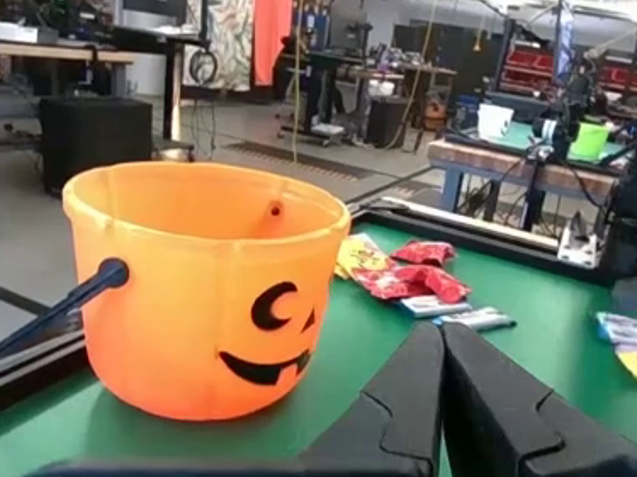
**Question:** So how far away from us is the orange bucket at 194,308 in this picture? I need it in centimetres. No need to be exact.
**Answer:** approx. 30 cm

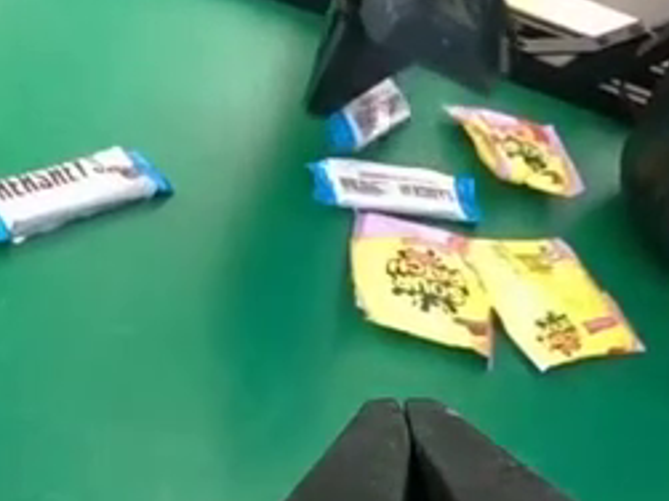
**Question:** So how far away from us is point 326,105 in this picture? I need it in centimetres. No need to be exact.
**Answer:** approx. 44 cm

